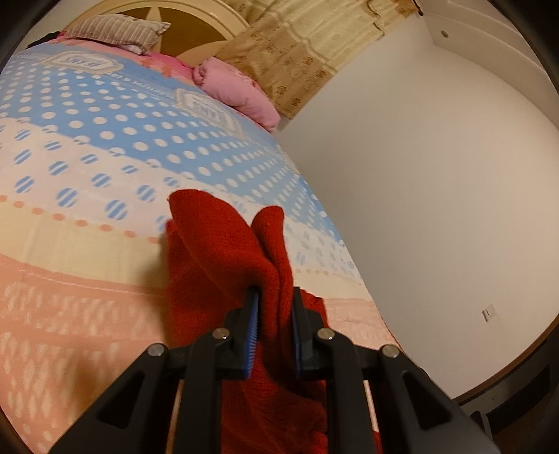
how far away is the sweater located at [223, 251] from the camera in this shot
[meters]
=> 0.121 m
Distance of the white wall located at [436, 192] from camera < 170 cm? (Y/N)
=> Y
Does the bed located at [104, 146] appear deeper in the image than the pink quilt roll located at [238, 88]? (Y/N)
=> N
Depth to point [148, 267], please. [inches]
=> 8.3 in
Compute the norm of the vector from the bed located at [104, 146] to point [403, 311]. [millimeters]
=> 1524 mm
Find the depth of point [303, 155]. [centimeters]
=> 174.5 cm
